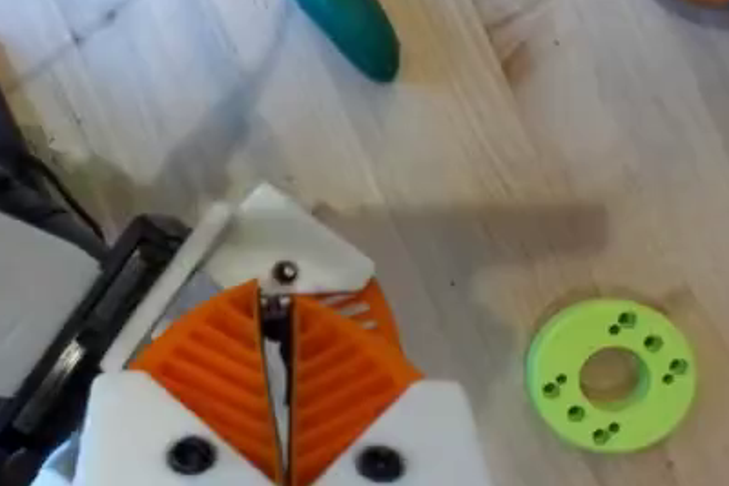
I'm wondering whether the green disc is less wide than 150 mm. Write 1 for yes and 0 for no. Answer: 1
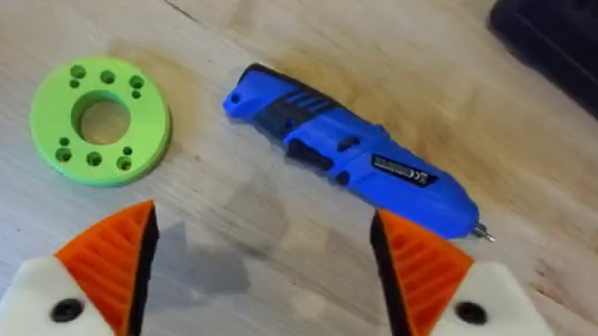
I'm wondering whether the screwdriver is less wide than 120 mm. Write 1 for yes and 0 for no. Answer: 1
